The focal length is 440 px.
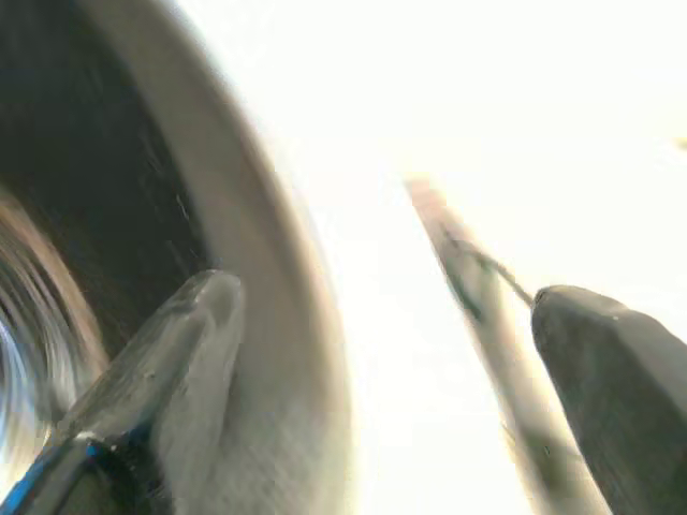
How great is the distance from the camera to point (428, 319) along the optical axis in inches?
9.26

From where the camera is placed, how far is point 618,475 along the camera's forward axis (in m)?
0.071

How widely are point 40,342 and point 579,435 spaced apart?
628 mm

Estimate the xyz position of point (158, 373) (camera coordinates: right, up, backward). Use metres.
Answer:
(-0.027, -0.017, -0.063)

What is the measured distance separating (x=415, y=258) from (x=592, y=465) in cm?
17.8

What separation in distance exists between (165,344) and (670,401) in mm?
73

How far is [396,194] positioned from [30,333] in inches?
20.45

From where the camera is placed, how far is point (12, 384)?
54.1 cm

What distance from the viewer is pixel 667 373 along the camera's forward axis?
6.2cm

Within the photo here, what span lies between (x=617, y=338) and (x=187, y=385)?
0.068m

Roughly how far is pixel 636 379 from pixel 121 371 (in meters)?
0.076

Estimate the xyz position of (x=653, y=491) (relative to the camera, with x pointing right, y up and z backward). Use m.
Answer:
(0.046, -0.035, -0.065)

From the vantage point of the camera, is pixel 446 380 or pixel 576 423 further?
pixel 446 380

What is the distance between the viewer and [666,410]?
2.40 inches

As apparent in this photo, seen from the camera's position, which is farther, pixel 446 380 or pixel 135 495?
pixel 446 380

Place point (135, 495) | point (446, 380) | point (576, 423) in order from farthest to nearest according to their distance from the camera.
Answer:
point (446, 380), point (576, 423), point (135, 495)

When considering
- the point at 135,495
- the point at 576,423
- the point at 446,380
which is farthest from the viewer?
the point at 446,380

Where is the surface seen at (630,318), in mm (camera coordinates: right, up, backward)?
(47, -10, -73)

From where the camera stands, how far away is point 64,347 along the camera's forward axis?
0.536 m

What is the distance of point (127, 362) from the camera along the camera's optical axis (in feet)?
0.213

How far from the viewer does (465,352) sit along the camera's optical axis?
0.245 m

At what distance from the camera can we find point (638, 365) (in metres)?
0.065
